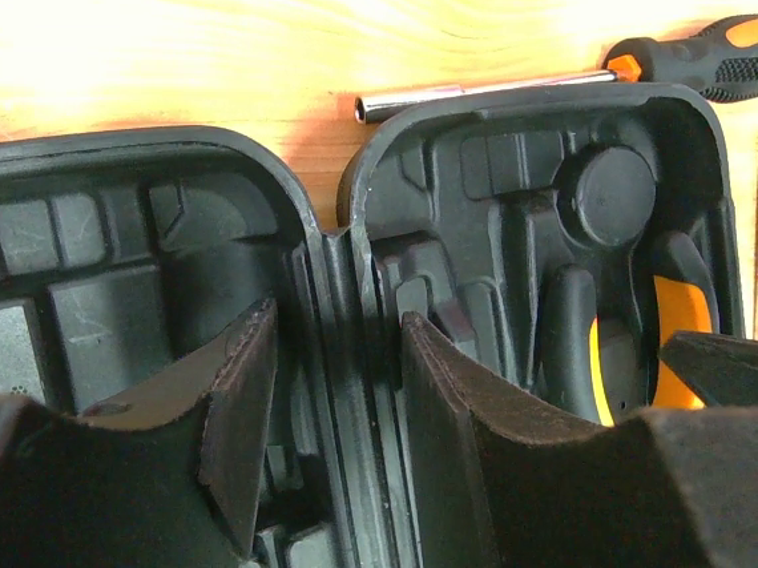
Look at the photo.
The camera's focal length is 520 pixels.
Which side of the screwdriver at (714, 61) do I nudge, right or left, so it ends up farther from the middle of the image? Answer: left
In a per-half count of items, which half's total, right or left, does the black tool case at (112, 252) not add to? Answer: right
